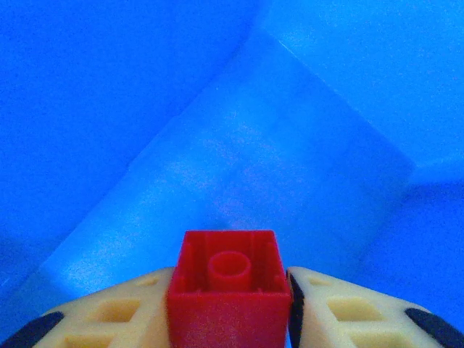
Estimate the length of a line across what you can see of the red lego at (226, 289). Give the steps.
Physical size: about 3.1 cm
Opposite edges: (168, 289), (288, 289)
Size in the image = 288 - 168 = 120 px
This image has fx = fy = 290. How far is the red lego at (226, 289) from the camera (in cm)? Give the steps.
Distance from the camera = focal length * physical size / size in the image = 290 * 3.1 / 120 = 7.5 cm
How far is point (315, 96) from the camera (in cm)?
16.4
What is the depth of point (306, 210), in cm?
15.4
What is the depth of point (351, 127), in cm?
16.5
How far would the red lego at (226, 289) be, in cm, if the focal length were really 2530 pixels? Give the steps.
Distance from the camera = focal length * physical size / size in the image = 2530 * 3.1 / 120 = 65.4 cm
